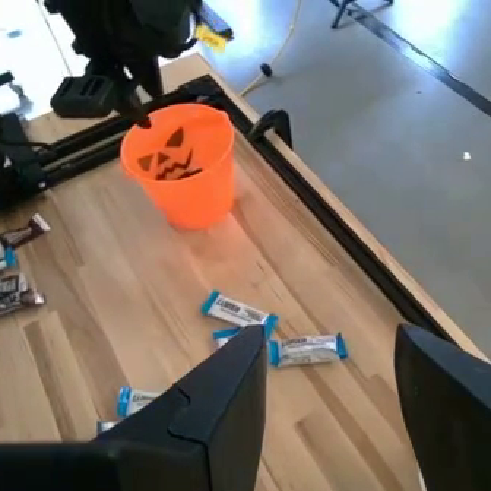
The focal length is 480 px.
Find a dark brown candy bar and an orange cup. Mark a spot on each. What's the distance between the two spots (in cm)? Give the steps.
Dark brown candy bar: pixel (15, 238), depth ≈ 67.5 cm
Orange cup: pixel (177, 160), depth ≈ 70.3 cm
Gap in the image plane ≈ 25.6 cm
Depth gap = 70.3 - 67.5 = 2.8 cm
Distance = sqrt(gap in the image plane^2 + depth gap^2) = sqrt(25.6^2 + 2.8^2) = 25.8 cm
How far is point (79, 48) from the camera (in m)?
0.432
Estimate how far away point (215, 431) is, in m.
0.061
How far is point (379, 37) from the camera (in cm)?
241.8
